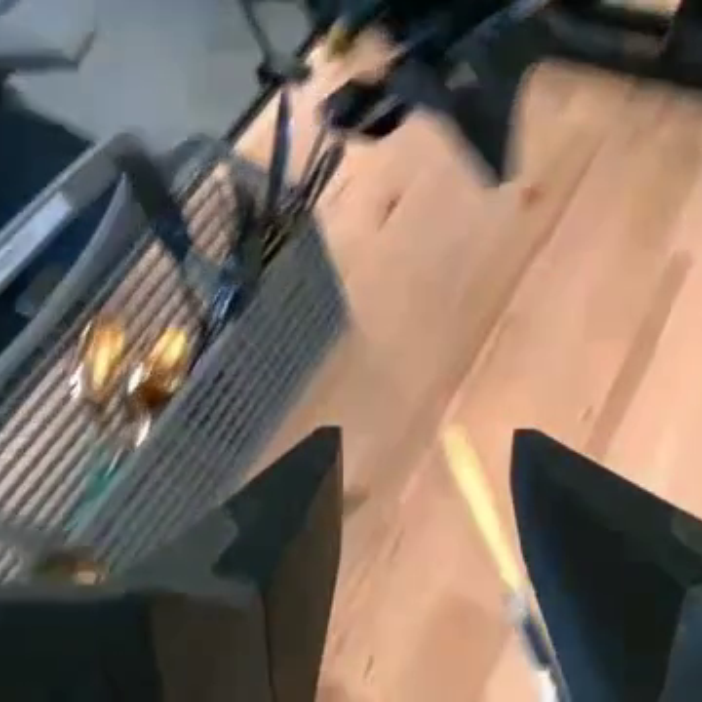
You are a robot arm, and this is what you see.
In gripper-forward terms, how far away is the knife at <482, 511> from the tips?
~9.9 inches.
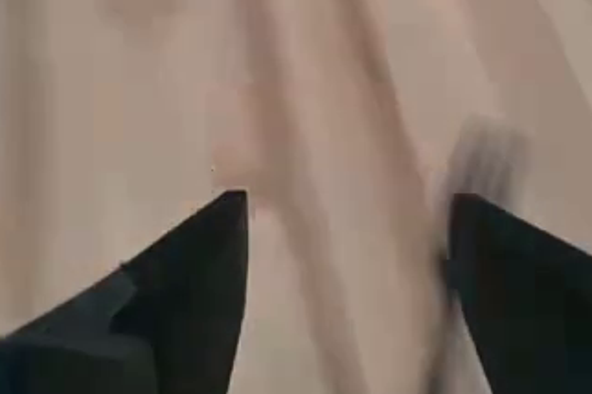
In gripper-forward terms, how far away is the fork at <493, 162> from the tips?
~5.5 inches.
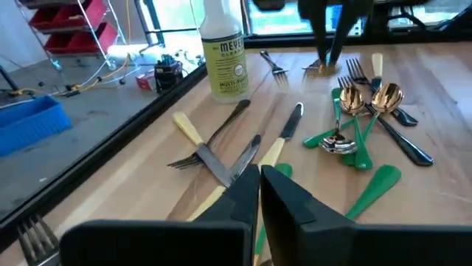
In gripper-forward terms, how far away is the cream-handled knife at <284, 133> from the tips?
~8.6 inches.
